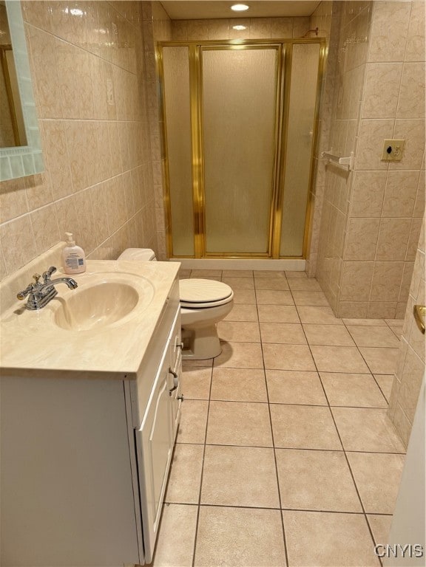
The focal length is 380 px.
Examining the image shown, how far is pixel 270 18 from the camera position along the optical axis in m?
3.41

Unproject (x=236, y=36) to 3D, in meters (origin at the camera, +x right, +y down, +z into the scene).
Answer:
(0.22, -2.31, 3.52)

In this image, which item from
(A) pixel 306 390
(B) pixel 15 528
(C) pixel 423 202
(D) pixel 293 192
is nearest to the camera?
(B) pixel 15 528

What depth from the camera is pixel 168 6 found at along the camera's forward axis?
3.03 m

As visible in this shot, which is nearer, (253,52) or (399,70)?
(399,70)

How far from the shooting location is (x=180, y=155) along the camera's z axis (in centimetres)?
326

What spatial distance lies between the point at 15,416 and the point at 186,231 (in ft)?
9.09

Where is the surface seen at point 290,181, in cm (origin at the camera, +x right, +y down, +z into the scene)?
(67, -89, 328)

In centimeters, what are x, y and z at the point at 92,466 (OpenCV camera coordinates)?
(-30, 45, 93)

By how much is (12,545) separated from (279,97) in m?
3.21

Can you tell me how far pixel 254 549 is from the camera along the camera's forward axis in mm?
1229

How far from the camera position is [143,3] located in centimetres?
270

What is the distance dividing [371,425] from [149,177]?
2.36 meters

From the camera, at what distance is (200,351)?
220 cm

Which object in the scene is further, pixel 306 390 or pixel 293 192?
pixel 293 192

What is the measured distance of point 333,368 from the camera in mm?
2127

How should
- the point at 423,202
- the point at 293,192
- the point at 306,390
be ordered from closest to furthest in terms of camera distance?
the point at 306,390 → the point at 423,202 → the point at 293,192

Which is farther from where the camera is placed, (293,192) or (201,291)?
(293,192)

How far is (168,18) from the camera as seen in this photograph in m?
3.36

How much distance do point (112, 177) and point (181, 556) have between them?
1.77m

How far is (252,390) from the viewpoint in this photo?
196 cm

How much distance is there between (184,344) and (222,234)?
1.56 meters

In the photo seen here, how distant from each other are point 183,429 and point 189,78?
268 cm
